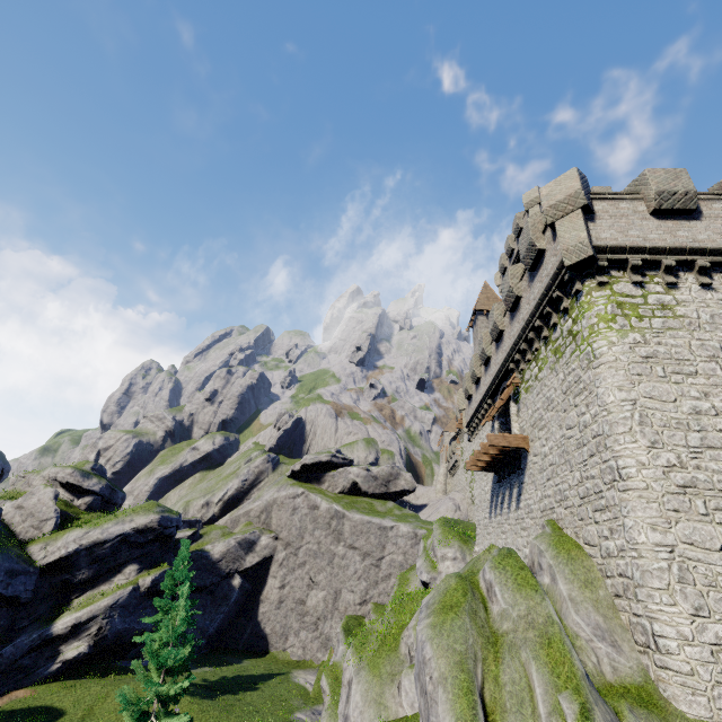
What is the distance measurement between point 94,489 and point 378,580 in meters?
33.0

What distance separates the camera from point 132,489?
6544 cm

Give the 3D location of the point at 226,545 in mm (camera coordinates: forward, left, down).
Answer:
(42812, 15988, 21875)

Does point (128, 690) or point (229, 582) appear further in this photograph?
point (229, 582)

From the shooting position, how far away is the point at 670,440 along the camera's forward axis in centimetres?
943

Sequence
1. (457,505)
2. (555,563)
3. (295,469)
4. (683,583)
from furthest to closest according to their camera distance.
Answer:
(295,469) → (457,505) → (555,563) → (683,583)

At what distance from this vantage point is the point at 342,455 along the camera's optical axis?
2195 inches

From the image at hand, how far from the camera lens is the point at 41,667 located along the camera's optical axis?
2798 centimetres

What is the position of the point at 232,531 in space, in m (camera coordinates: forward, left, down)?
(48.56, 17.22, 22.99)

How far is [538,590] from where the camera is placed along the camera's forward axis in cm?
925

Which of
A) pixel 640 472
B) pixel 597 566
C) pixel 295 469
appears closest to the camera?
pixel 640 472

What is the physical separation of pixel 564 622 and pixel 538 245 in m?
12.7

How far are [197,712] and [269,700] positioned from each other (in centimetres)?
613

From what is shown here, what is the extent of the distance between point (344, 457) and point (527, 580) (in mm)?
47059

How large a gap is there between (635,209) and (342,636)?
37830 mm

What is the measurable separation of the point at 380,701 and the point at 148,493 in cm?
6249

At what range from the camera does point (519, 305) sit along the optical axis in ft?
57.3

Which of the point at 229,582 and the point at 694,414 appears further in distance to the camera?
the point at 229,582

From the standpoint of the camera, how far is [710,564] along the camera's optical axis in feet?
26.7

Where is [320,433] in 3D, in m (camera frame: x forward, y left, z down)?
(78.44, 8.70, 15.81)

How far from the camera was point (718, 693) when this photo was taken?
23.5ft

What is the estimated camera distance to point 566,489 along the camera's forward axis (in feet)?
41.0

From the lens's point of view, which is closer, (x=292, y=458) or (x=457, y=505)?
(x=457, y=505)
